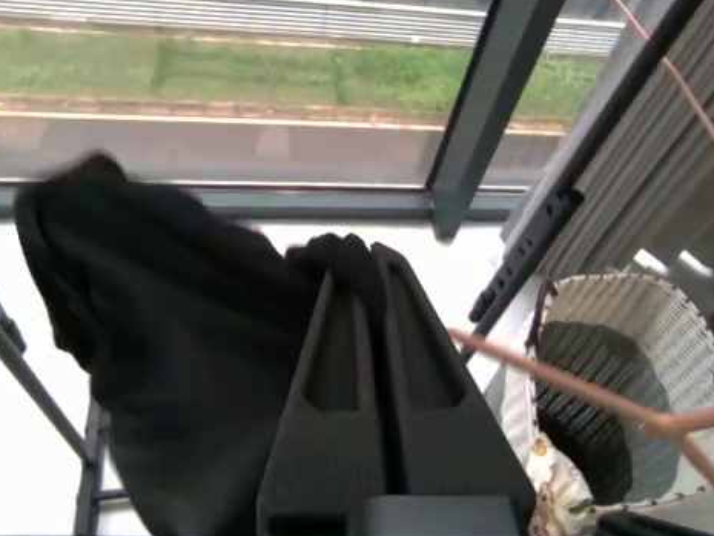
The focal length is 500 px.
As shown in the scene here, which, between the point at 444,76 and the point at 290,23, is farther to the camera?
the point at 444,76

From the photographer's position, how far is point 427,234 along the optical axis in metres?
1.602

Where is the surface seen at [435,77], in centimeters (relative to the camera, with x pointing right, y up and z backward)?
(20.6, 51.0, -134.9)

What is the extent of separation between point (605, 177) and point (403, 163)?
55.5 cm

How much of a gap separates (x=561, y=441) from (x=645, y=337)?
0.328 metres

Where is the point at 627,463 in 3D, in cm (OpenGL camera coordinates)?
(55.6, -40.3, -106.6)

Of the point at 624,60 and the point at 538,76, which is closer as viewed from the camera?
the point at 624,60

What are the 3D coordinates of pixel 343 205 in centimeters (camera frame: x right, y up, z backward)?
(-4.6, 19.3, -152.4)

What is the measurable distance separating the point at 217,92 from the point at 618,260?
1.281 meters

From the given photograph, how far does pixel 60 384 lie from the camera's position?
3.513ft

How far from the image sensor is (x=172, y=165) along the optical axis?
1393mm

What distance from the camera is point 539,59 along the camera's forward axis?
130.1 centimetres

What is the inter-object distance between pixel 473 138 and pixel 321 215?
1.605 ft

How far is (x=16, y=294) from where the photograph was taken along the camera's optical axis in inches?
46.44

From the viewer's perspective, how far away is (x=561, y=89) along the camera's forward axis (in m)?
1.372

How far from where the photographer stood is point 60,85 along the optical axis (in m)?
1.157

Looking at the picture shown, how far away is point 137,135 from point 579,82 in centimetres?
118.8

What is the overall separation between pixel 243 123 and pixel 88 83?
0.390 metres

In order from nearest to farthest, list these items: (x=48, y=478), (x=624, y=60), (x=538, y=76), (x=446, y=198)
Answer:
(x=48, y=478) < (x=624, y=60) < (x=538, y=76) < (x=446, y=198)

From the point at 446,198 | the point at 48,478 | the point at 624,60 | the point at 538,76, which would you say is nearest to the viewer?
the point at 48,478

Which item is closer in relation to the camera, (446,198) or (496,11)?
(496,11)

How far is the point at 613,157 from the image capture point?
4.160 ft

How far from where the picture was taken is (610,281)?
3.312ft
